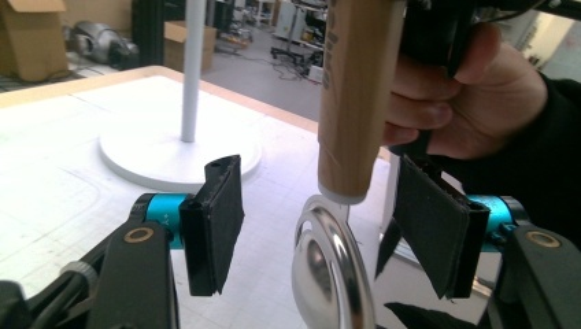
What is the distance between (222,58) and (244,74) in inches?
20.55

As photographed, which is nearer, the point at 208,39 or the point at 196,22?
the point at 196,22

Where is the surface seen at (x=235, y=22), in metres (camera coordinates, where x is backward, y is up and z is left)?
(-4.019, 1.924, 0.757)

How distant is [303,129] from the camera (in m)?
0.567

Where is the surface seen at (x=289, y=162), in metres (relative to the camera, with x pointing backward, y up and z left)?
(-0.446, 0.003, 0.001)

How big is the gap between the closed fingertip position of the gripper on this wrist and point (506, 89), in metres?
0.120

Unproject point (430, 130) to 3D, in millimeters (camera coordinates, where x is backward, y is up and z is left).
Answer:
(-175, 20, -83)

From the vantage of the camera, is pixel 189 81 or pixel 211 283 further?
pixel 189 81

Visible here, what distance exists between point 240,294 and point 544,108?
246 mm

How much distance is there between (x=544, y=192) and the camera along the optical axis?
0.189 metres

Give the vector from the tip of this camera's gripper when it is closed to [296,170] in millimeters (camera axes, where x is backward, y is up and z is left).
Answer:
(-319, -2, 1)

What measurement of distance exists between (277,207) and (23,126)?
0.333 metres

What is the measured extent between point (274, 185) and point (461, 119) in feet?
0.818

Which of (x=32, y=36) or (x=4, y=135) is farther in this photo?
(x=32, y=36)

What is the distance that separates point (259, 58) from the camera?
3.630m

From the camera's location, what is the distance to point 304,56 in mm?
3774

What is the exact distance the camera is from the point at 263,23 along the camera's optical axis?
441.9 cm

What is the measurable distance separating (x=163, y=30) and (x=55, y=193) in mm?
1296

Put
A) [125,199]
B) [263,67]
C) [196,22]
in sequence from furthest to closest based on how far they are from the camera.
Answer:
[263,67]
[196,22]
[125,199]

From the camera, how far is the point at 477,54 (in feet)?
0.405

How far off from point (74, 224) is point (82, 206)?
0.024 metres

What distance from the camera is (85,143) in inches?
14.53

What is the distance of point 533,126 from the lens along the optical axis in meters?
0.172

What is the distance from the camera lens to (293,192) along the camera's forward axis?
385 millimetres

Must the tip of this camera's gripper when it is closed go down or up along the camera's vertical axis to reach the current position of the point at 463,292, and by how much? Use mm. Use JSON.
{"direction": "down", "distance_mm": 24}

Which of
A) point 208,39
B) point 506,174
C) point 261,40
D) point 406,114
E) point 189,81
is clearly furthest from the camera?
point 261,40

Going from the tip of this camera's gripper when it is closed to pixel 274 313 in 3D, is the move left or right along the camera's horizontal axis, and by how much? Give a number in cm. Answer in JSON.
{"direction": "left", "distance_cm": 2.2}
